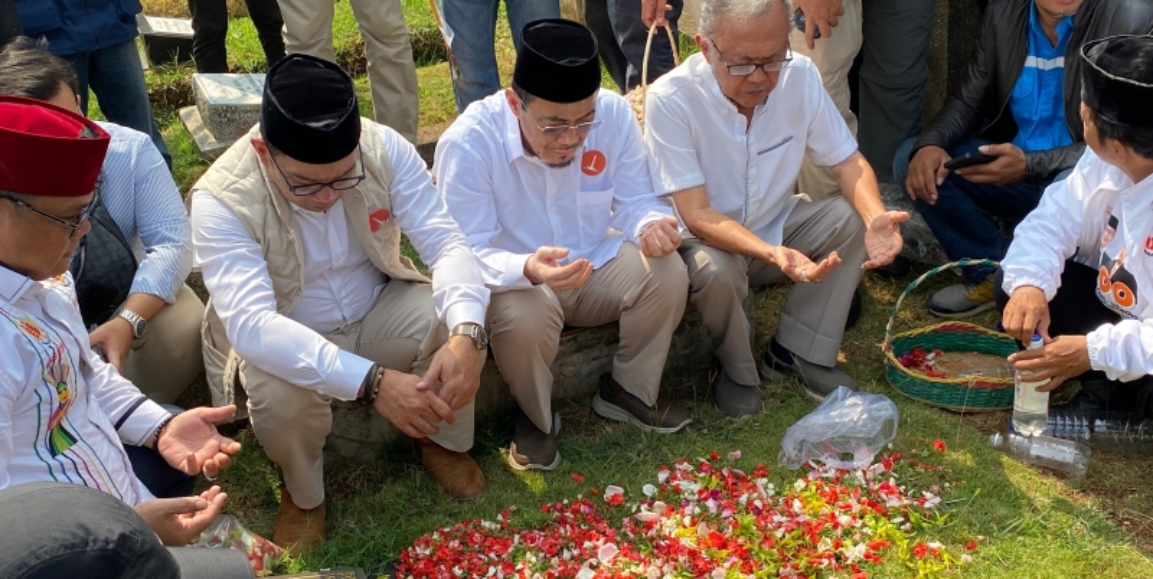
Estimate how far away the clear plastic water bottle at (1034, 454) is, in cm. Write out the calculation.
Endpoints: (989, 437), (1089, 463)
Actual size ≈ 36.7 cm
Size in pixels = sqrt((1089 - 989)^2 + (463 - 437)^2) = 103 px
Focal length ≈ 1100 px
Distance = focal length * actual size / size in pixels = 1100 * 36.7 / 103 = 391.9 cm
